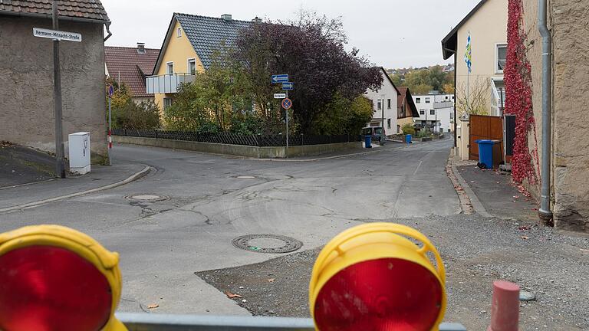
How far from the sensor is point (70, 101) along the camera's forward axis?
1861 centimetres

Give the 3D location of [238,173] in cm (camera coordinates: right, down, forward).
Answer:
(-183, 26, 1780)

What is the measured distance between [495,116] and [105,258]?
22314 millimetres

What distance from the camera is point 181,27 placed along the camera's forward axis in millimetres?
40500

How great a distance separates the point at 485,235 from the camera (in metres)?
8.12

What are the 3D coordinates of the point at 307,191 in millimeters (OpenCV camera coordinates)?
(308, 644, 13328)

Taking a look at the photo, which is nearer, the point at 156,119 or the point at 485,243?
the point at 485,243

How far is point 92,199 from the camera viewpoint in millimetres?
11602

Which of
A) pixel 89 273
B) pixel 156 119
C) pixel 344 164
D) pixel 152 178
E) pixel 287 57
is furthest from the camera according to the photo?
pixel 156 119

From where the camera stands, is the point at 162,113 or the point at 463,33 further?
the point at 162,113

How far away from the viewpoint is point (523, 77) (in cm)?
1249

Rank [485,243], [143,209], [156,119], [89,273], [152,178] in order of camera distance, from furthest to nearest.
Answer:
[156,119], [152,178], [143,209], [485,243], [89,273]

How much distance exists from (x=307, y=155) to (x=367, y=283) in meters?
26.8

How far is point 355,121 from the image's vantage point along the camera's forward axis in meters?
38.7

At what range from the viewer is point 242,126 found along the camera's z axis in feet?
89.6

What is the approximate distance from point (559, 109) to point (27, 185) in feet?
39.7

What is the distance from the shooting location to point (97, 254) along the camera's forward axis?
1534 mm

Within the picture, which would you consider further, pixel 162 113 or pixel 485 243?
pixel 162 113

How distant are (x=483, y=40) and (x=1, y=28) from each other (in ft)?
72.4

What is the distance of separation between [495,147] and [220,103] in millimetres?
14009

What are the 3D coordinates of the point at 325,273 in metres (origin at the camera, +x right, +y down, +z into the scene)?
(0.09, 0.32, 1.61)

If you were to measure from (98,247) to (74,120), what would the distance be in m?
18.7

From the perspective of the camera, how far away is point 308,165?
21938 mm
